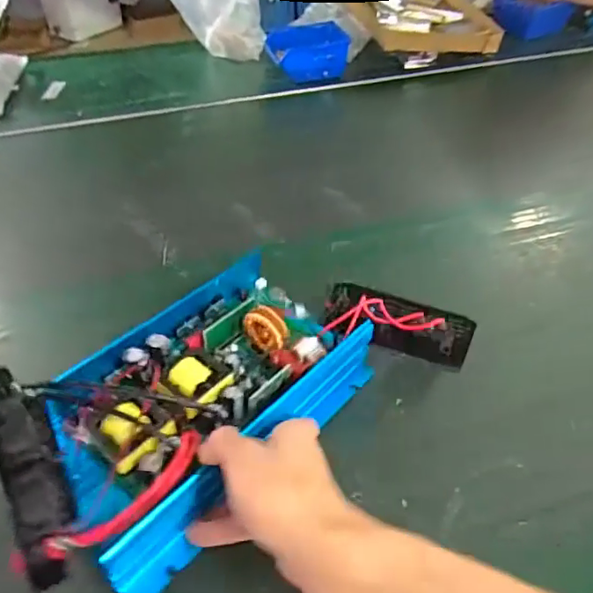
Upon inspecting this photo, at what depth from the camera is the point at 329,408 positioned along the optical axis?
0.446m

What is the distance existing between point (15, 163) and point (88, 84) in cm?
18.8

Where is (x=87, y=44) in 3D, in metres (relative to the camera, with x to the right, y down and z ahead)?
(-0.967, -1.166, 2.408)

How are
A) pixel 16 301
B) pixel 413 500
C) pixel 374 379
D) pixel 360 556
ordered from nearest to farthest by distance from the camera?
pixel 360 556 < pixel 413 500 < pixel 374 379 < pixel 16 301

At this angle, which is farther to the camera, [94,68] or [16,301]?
[16,301]

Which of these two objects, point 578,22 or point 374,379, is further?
point 578,22

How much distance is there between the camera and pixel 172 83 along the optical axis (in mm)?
939

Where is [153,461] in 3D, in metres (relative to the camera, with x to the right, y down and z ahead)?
(-0.099, 0.114, 0.359)

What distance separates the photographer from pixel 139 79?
92.7cm

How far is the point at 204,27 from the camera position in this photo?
0.905m

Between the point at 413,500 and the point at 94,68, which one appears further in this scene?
the point at 94,68

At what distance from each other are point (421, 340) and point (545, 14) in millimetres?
799

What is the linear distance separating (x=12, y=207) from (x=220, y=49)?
476mm

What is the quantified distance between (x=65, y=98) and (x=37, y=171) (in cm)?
14.8

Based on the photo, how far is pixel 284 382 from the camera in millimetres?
416

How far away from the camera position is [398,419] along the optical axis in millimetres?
447

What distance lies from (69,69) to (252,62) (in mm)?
328

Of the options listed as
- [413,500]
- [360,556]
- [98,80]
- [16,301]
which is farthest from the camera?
[16,301]

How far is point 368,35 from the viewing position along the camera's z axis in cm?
95.9

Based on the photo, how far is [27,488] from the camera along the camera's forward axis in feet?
0.993

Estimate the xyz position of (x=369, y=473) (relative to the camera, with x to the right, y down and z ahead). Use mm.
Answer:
(58, 141, 413)

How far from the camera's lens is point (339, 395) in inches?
17.84
